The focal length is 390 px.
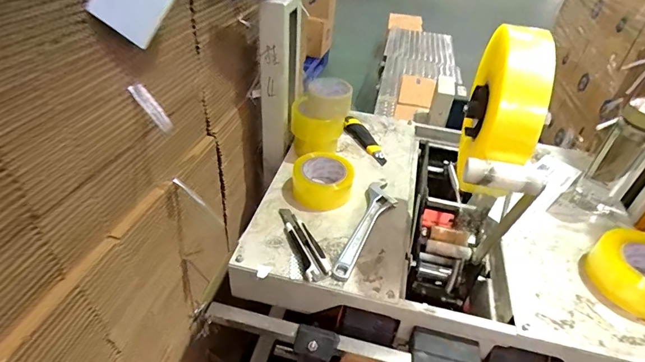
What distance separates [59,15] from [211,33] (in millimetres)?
262

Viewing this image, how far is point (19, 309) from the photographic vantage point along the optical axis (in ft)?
1.300

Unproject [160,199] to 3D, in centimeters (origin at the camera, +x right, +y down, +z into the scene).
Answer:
(-24.5, 2.8, 58.6)

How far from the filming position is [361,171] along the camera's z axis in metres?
0.835

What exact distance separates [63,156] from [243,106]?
0.432 metres

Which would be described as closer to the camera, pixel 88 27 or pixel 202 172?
pixel 88 27

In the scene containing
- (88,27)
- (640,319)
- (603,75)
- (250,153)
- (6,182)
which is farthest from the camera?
(603,75)

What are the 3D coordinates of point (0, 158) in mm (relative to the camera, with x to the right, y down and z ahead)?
(-294, -20, 355)

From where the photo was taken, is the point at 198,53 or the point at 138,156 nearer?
the point at 138,156

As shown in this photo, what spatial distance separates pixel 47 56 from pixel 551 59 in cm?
53.5

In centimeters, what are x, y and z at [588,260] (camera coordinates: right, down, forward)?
(45.2, 13.6, 66.0)

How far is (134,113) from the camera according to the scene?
515 millimetres

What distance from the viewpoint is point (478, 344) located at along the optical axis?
580 millimetres

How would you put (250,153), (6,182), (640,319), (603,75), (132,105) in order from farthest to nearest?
1. (603,75)
2. (250,153)
3. (640,319)
4. (132,105)
5. (6,182)

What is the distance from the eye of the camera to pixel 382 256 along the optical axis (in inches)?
25.06

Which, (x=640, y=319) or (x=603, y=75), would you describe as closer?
(x=640, y=319)

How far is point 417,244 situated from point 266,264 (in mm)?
294

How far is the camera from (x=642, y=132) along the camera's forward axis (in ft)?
2.211

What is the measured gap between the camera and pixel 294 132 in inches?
32.31

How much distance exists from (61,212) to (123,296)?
162 millimetres

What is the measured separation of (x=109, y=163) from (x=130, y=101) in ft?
0.285

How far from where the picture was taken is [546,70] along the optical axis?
42.3 cm

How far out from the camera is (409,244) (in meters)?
0.722
